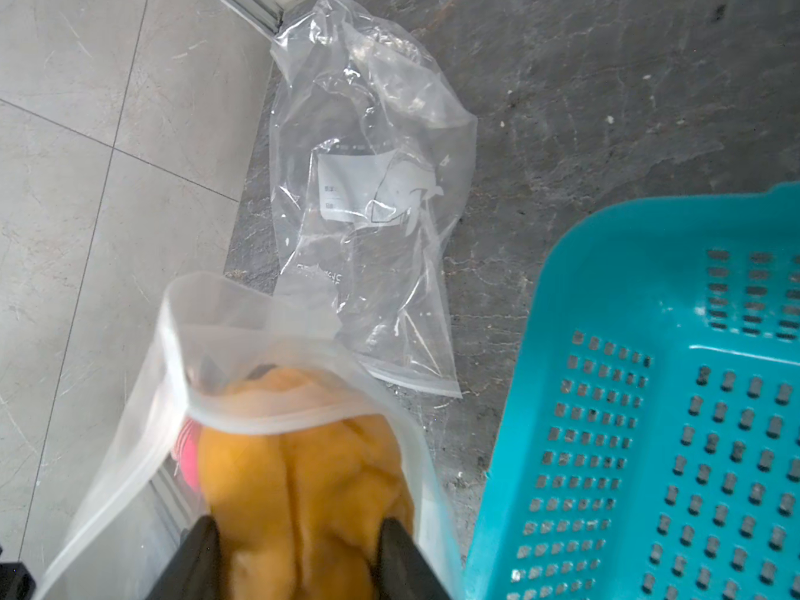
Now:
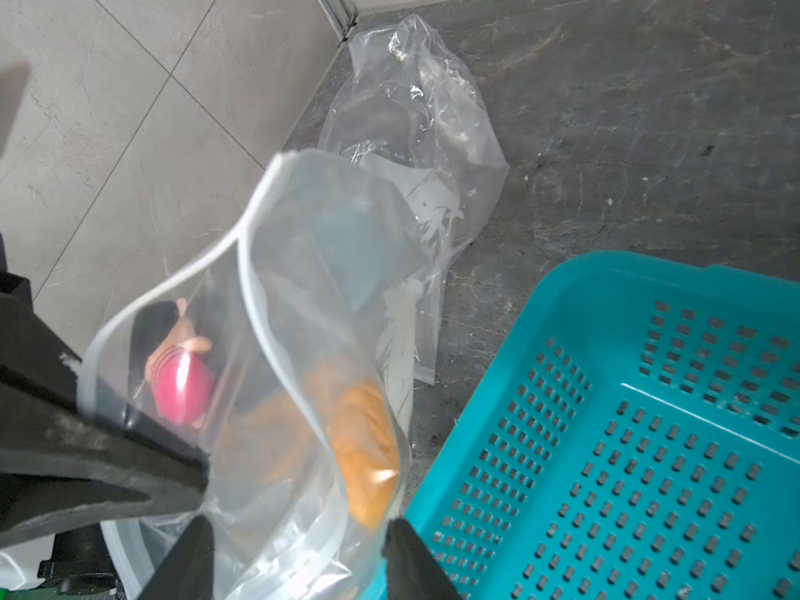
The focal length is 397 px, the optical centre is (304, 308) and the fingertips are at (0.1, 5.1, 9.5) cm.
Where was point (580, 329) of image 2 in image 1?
[619, 300]
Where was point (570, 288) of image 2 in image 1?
[592, 256]
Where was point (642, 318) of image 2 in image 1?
[697, 271]
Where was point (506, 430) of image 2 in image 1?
[560, 440]
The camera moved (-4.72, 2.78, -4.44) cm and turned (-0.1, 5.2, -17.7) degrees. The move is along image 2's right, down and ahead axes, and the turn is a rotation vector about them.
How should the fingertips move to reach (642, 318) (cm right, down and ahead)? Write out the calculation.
In image 1: (697, 271)
Lens distortion: small
Corrected for the turn = (697, 271) rotated by (0.1, -5.2, 17.7) degrees = (625, 380)
Shift in y = 380 − 318 = 62 px
Pixels from centre = 380 − 308 = 72 px
Depth = (focal length × move down − pixels from centre × move ahead) / shift = (397 × 2.78 − 72 × (-4.44)) / 62 = (1103.66 − (-319.68)) / 62 = 1423.34 / 62 = 23.0 cm
Right of the camera = (x − centre x) × depth / focal length = (642 − 304) × 23.0 / 397 = 19.6 cm
Down from the camera = (y − centre y) × depth / focal length = (318 − 308) × 23.0 / 397 = 0.6 cm
From the fingertips = (right, down, depth) − fingertips = (19.6, 0.6, 23.0) − (0.1, 5.1, 9.5) = (19.5, -4.5, 13.5) cm
Is that point where the fingertips would close? no
